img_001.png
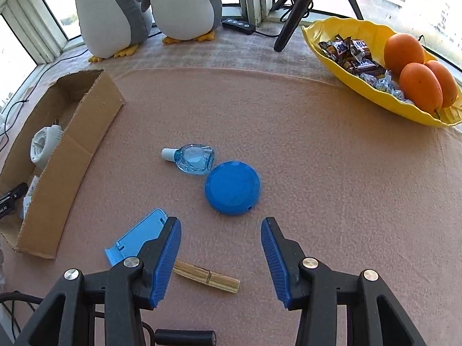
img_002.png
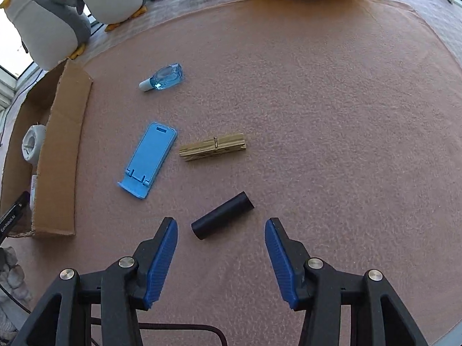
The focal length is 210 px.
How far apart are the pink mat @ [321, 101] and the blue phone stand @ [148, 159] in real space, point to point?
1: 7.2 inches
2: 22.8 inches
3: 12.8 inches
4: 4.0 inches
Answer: 1
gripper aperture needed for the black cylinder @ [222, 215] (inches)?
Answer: 0.6 inches
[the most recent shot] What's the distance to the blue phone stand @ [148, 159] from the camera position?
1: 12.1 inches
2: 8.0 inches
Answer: 2
